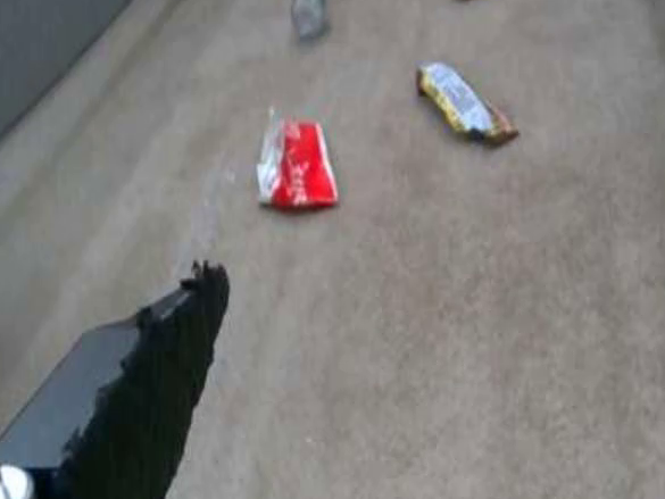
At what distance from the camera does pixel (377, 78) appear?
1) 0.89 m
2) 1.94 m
1
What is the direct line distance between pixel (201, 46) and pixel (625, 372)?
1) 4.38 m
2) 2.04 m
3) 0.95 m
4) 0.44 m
3
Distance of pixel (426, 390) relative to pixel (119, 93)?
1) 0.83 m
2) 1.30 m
1
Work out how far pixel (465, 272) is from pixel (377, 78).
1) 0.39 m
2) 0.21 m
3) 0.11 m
1
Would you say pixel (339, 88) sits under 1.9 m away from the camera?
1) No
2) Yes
2
